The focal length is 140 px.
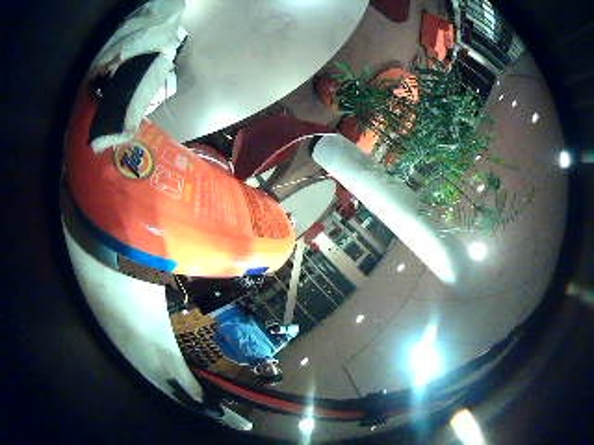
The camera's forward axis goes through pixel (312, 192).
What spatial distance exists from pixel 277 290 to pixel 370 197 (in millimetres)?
5950

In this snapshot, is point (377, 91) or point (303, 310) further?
point (303, 310)

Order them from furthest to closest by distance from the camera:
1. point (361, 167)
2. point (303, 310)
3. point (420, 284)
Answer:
point (303, 310)
point (420, 284)
point (361, 167)

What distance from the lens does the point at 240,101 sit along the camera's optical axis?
0.266 meters

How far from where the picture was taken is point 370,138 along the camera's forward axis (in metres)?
2.112

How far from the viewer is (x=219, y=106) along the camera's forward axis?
0.791 ft

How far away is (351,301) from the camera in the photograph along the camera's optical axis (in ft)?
12.565

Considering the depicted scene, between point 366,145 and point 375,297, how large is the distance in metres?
4.480

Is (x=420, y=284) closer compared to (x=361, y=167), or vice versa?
(x=361, y=167)

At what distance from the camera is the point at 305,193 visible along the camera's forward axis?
2.860 ft

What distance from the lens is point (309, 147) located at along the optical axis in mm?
1893

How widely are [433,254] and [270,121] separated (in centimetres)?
184.0

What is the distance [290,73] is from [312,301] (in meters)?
6.323

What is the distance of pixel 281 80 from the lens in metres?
0.295

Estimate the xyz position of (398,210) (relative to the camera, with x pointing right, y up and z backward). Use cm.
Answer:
(85.5, -23.7, -130.6)

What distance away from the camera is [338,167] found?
164.4cm

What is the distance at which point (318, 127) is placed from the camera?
25.01 inches

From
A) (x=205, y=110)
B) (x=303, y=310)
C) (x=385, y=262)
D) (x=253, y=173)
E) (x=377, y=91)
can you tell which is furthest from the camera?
(x=303, y=310)

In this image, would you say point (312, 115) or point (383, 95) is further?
point (312, 115)

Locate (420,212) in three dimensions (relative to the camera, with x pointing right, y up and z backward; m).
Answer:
(1.067, -0.253, -1.200)

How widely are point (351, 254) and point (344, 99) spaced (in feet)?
17.876

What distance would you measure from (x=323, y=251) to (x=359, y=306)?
7.944 feet

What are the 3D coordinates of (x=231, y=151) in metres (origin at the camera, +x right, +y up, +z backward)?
(-0.721, 0.312, -1.072)
